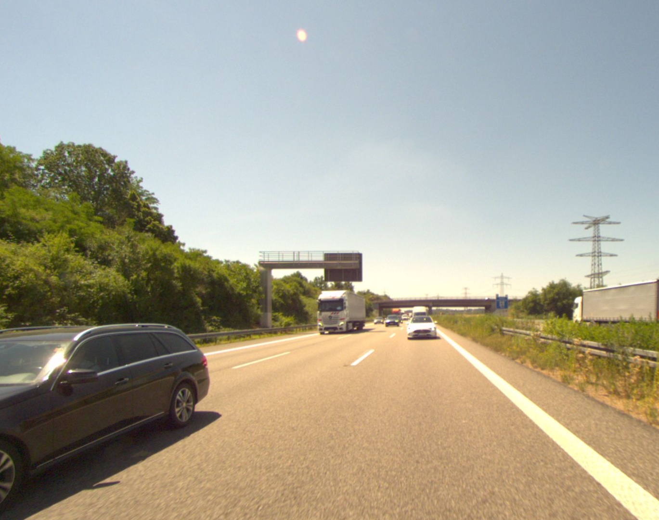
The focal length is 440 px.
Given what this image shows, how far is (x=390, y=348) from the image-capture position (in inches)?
806

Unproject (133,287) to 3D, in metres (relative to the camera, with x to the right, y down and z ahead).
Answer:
(-11.60, 1.91, 30.02)

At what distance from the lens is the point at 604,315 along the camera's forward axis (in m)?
34.3

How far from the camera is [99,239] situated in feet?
119

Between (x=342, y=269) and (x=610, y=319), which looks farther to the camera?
(x=342, y=269)

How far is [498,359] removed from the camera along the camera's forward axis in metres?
14.1

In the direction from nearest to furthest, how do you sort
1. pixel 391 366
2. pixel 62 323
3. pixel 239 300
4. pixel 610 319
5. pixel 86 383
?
pixel 86 383 < pixel 391 366 < pixel 62 323 < pixel 610 319 < pixel 239 300

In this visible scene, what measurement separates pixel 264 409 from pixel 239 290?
35.3 meters

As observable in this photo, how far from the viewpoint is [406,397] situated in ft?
27.3

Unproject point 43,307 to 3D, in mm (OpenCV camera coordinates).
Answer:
(-13519, 2532, 24612)

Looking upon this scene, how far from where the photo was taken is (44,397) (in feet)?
15.7

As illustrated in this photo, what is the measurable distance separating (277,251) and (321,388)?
37.4 metres

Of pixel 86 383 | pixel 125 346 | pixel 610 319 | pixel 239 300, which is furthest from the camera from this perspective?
pixel 239 300

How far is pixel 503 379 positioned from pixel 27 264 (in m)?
22.6

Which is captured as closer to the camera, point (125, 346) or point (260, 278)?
point (125, 346)

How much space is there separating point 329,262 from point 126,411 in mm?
40506

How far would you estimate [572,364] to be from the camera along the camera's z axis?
983cm

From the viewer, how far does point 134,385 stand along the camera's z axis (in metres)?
5.64

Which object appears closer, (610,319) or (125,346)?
(125,346)

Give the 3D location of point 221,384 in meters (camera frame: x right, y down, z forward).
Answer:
(-2.64, 3.20, 11.66)

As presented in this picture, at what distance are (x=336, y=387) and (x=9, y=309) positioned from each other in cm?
1918

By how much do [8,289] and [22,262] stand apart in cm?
146

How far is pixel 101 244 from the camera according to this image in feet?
106
